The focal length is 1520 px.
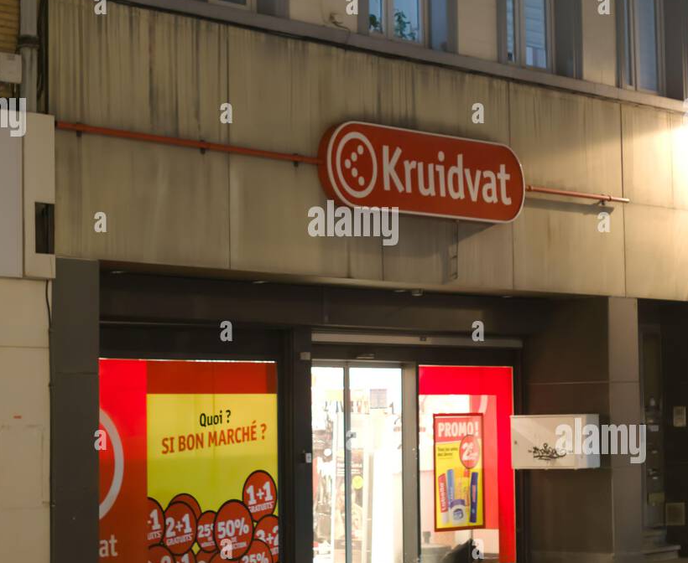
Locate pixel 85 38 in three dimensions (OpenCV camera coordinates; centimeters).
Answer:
(-229, -215, 1346)

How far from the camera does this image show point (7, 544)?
41.4 feet

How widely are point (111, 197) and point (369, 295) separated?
4.06 m

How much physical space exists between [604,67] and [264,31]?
558 centimetres

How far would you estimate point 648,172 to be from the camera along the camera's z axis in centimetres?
1918

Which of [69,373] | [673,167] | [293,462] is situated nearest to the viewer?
[69,373]

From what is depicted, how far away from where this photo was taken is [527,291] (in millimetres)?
17584

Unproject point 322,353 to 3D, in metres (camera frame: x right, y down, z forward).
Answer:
(-0.23, 0.80, 16.73)

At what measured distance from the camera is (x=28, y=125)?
12.9 meters

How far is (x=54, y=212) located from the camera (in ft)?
42.9

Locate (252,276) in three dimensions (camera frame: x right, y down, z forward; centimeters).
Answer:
(-90, -5, 1493)

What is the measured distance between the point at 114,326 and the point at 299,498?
283cm

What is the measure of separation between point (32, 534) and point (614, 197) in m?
8.85

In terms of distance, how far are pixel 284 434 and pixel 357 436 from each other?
124 centimetres

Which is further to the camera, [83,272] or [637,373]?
[637,373]

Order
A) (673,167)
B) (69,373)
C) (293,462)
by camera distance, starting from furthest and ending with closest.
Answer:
(673,167)
(293,462)
(69,373)

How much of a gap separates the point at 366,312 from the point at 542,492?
3.81 m

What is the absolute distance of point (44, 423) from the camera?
12946 mm

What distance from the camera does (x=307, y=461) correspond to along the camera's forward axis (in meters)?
16.2

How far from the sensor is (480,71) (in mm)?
17087

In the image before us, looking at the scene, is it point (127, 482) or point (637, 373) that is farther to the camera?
point (637, 373)

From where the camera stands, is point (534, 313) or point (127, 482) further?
point (534, 313)

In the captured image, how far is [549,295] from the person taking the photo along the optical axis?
59.2 ft
